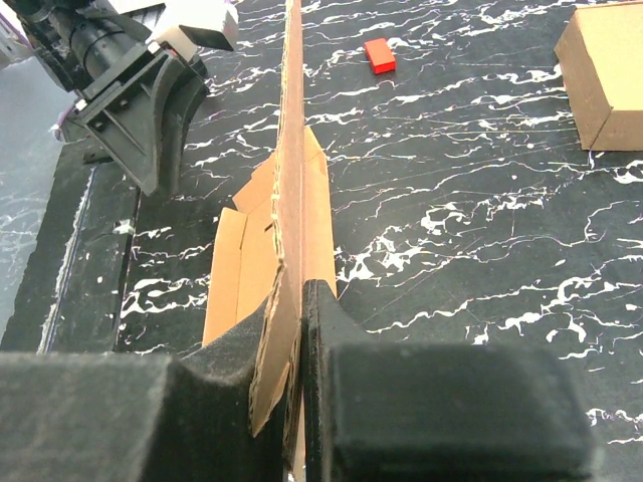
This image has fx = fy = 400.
The point at (x=236, y=224) sits 0.408 meters from the camera.
The z-distance from the camera to the point at (x=57, y=218) is 0.479 meters.
The z-distance from the camera to the point at (x=594, y=167) is 0.388 meters.
